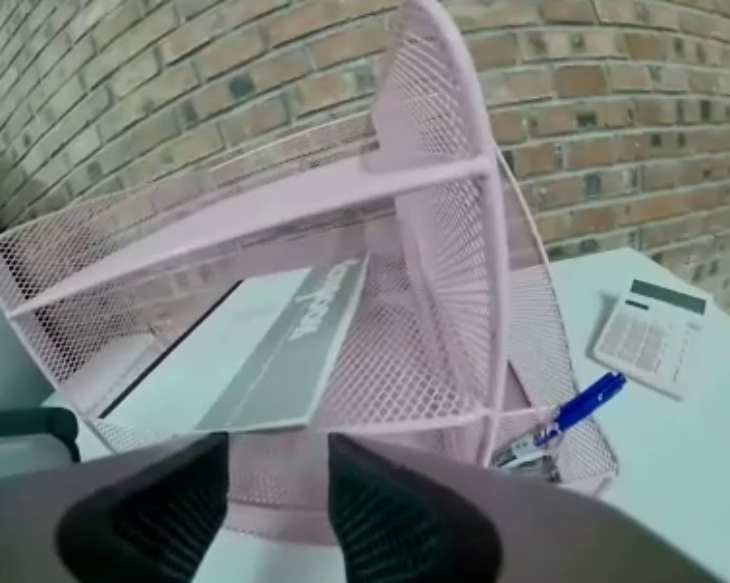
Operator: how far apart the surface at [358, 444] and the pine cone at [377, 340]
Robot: I don't see a pine cone.
Operator: Point to the organizer.
Robot: [435, 172]
Operator: Range to the notebook at [269, 346]?
Robot: Somewhere near 0.138 metres.
Operator: Estimate, in the real 3D scene, the distance from the surface at [147, 128] to the surface at [211, 464].
Robot: Around 0.563 metres.
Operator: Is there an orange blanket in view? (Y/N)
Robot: N.
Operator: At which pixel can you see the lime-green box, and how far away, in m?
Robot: I can't tell, because I don't see any lime-green box.
